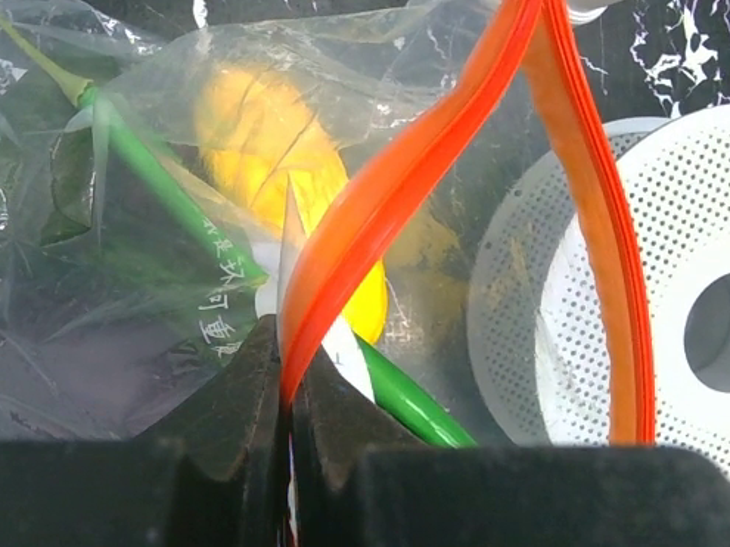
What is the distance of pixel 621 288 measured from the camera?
16.5 centimetres

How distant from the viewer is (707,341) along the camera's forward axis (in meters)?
0.332

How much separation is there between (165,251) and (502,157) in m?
0.172

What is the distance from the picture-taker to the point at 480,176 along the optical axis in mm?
324

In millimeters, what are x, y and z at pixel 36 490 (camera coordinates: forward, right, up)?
(30, -16, -11)

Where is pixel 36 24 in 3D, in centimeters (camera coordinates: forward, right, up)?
(25.6, -14.1, 10.7)

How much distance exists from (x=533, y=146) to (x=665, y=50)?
89 millimetres

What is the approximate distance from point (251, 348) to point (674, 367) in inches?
9.15

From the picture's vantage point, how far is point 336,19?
0.291m

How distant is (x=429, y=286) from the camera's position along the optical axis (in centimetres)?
32.5

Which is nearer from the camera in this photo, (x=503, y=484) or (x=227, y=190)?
(x=503, y=484)

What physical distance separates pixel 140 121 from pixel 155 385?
11.5 centimetres

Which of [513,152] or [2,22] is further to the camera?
[513,152]

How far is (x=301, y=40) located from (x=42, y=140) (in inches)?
4.84

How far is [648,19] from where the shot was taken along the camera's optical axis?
339mm

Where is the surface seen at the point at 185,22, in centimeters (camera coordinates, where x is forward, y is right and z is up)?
(27.4, -8.0, 11.2)

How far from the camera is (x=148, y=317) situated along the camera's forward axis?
0.270 meters

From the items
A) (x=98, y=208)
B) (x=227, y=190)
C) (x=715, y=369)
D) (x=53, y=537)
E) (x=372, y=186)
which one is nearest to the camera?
(x=53, y=537)

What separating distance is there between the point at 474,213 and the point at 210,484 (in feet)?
0.971

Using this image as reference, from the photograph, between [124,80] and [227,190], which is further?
[124,80]

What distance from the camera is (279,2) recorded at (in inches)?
11.21

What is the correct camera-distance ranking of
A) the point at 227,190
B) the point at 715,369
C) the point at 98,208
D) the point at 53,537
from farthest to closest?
the point at 715,369
the point at 98,208
the point at 227,190
the point at 53,537

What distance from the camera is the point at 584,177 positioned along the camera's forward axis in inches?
6.07
